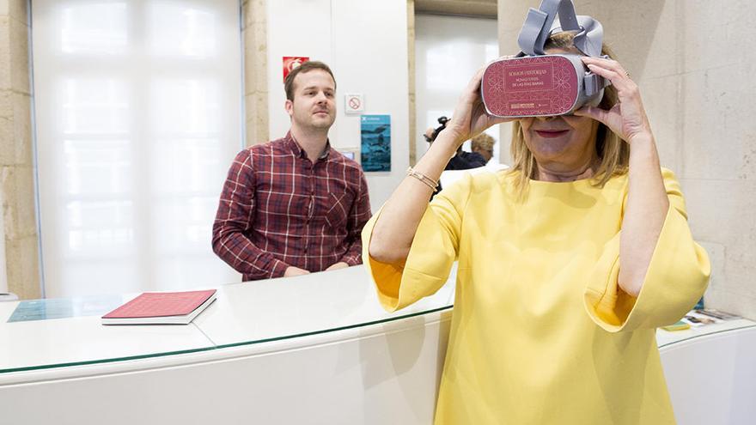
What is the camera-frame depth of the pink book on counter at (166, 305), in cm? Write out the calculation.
Edges: (106, 313), (206, 308)
Real size parallel to the image plane: about 22.7 cm
Size in pixels = sqrt((206 - 106)^2 + (313 - 308)^2) = 100 px
Focal length: about 620 px
Distance = focal length * real size / size in pixels = 620 * 22.7 / 100 = 140.7 cm
